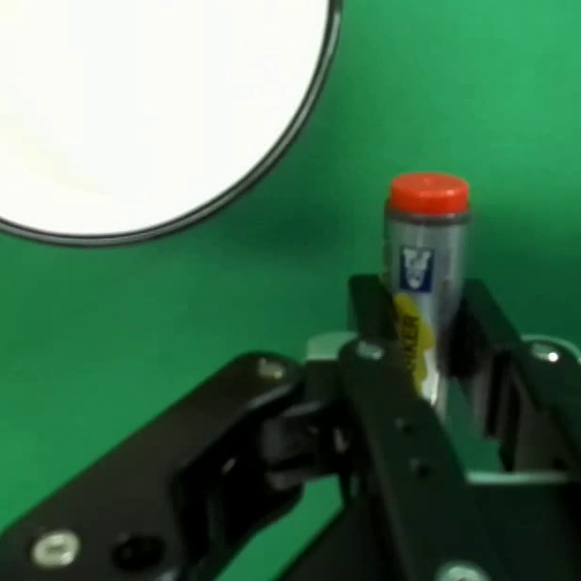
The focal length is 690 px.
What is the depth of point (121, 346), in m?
0.218
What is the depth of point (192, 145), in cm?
20.7
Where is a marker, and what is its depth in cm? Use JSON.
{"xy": [429, 196], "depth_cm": 14.9}
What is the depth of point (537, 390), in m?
0.116
